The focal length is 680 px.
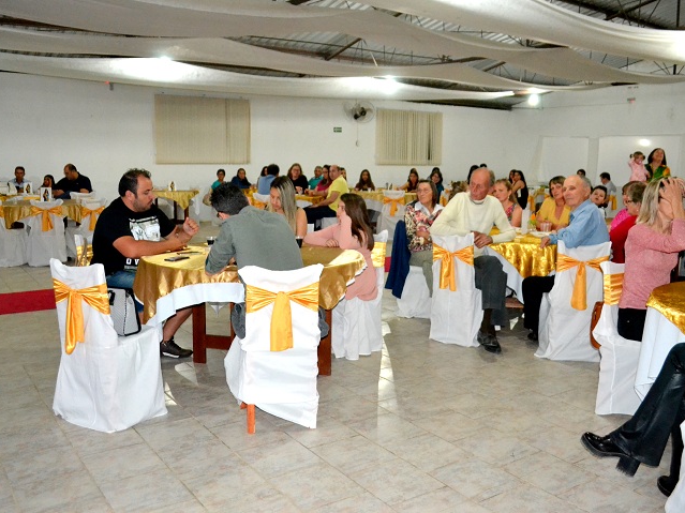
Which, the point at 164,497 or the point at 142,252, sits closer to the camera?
the point at 164,497

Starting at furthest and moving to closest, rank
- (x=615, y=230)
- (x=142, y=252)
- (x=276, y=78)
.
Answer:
(x=276, y=78) → (x=615, y=230) → (x=142, y=252)

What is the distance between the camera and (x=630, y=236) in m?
3.62

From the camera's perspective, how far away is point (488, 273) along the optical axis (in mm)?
4991

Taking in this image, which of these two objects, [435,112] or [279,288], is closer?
[279,288]

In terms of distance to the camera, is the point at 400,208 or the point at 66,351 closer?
the point at 66,351

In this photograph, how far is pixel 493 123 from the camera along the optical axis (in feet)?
64.6

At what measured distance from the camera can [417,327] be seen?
5569 millimetres

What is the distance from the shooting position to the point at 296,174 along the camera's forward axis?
37.3 ft

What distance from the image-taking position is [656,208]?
3565 mm

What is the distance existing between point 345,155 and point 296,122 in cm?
161

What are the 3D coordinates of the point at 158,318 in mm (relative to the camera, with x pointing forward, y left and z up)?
(3738, 1012, -341)

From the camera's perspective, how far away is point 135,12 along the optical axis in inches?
225

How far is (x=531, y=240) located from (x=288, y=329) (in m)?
2.61

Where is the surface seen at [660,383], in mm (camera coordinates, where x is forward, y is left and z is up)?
(2711, -1284, -514)

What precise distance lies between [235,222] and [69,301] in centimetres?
89

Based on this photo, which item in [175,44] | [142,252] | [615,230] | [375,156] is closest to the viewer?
[142,252]

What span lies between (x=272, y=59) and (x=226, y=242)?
585 cm

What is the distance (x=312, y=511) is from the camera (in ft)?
8.77

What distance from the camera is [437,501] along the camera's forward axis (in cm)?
275

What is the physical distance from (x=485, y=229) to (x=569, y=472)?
2640mm

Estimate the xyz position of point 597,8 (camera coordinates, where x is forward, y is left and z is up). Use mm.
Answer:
(11965, -4532, 4417)

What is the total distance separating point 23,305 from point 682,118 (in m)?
14.3
